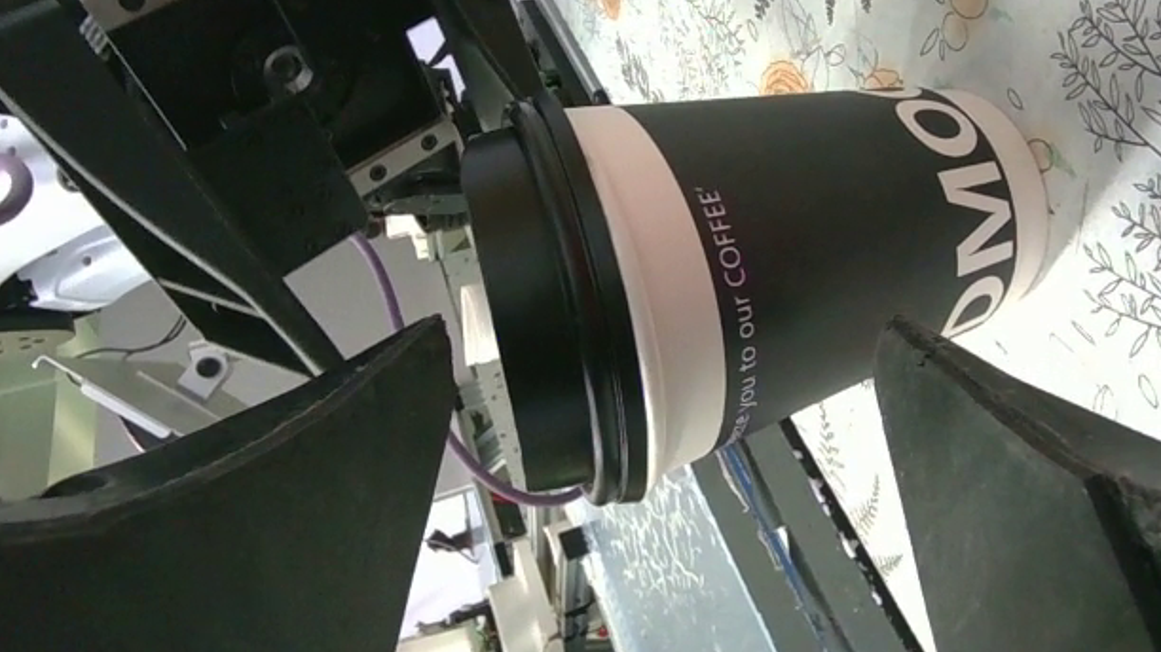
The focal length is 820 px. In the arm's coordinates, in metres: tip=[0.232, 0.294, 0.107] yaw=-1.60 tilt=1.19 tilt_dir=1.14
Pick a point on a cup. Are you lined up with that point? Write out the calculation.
Cup: pixel (712, 235)
Where the gripper would land if lowered straight down: (663, 326)
Offset right in the picture ≈ -0.004 m
Offset up in the picture ≈ 0.014 m
Picture right, in the arm's axes = (cos(yaw), sin(yaw)) = (cos(-1.60), sin(-1.60)) = (-0.029, -1.000)
Picture up, in the arm's axes = (-sin(yaw), cos(yaw)) = (1.000, -0.029)
Move = offset right × picture right + offset up × picture up = -0.004 × (-0.029, -1.000) + 0.014 × (1.000, -0.029) = (0.014, 0.004) m
Goal = tip + move = (0.232, 0.294) + (0.014, 0.004) = (0.246, 0.298) m
Distance to move = √(0.014² + 0.004²) = 0.015 m
Lined up (within 0.02 m)? 0.015 < 0.02, so yes
